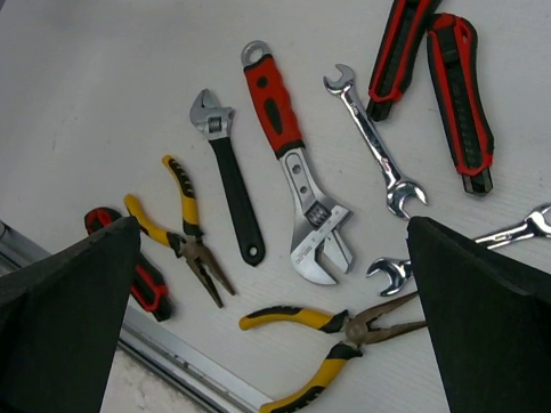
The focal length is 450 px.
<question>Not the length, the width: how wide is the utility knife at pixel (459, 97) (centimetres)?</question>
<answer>3.0 centimetres</answer>
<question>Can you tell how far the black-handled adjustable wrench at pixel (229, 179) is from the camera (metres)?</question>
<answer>0.430 metres</answer>
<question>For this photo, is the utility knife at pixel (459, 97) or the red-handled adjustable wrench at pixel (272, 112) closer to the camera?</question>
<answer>The utility knife</answer>
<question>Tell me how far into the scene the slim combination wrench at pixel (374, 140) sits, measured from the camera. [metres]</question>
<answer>0.384 metres</answer>
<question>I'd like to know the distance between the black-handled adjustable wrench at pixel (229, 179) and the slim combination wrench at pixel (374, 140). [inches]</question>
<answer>5.6 inches</answer>
